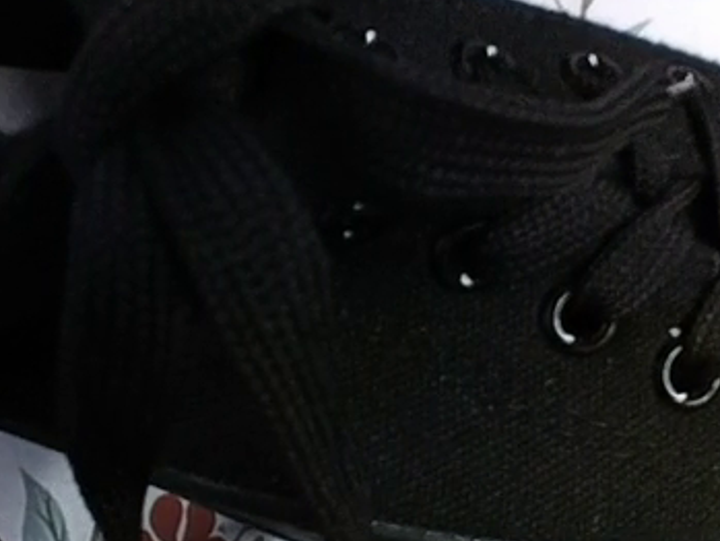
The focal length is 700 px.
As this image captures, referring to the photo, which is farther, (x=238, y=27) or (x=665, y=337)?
(x=665, y=337)

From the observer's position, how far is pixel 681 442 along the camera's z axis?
79mm

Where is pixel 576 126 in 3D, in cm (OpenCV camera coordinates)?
(2.5, -1.6, 7.6)

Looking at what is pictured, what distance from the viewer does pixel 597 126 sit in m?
0.078

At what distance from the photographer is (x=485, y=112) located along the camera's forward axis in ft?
0.232

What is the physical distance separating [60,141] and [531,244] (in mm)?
53

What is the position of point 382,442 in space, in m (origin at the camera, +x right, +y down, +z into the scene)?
(0.003, 0.020, 0.078)

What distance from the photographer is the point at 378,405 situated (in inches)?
3.13

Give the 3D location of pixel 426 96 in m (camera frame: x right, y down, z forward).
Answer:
(0.007, -0.017, 0.069)

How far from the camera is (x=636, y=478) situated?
0.255ft

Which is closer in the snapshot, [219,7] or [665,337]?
[219,7]

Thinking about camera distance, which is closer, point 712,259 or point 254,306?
point 254,306

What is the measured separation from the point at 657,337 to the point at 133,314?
0.061 meters

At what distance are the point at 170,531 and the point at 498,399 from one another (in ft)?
0.183

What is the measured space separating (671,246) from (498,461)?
0.034 meters

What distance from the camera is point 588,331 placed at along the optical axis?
0.267 feet

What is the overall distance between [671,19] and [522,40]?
9.6cm

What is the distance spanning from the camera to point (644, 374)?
80 mm

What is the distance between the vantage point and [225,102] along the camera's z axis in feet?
0.202

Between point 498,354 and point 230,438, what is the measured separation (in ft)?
0.106

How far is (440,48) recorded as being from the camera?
0.272 ft
